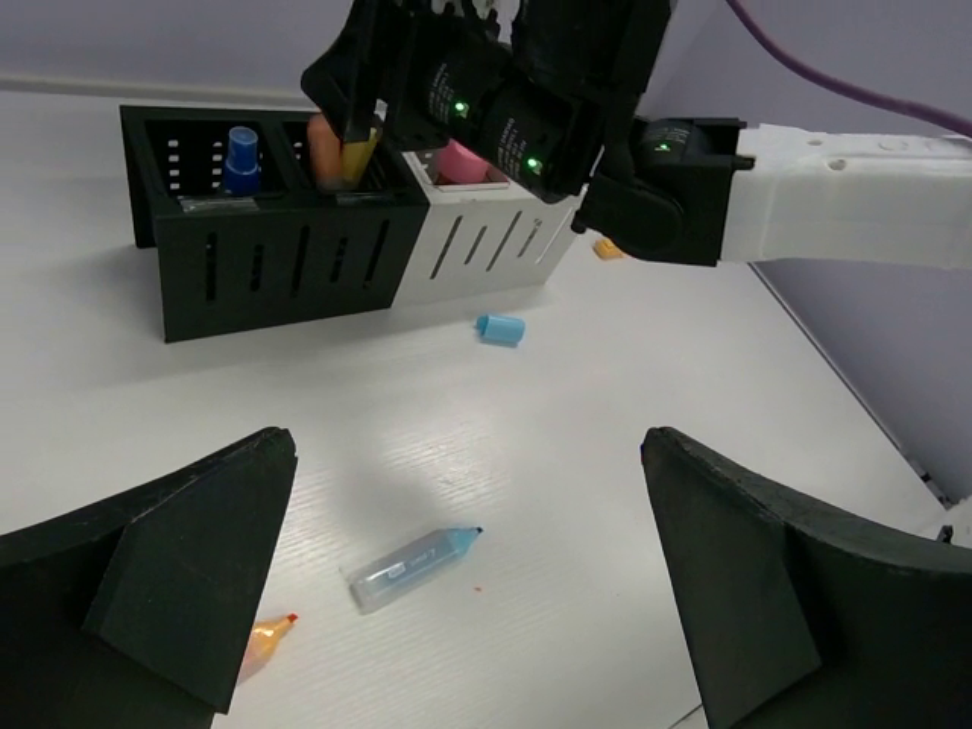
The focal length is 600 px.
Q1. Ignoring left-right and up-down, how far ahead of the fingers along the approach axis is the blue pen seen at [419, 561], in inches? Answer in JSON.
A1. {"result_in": 3.0}

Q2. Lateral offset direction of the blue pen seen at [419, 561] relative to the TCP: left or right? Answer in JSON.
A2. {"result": "left"}

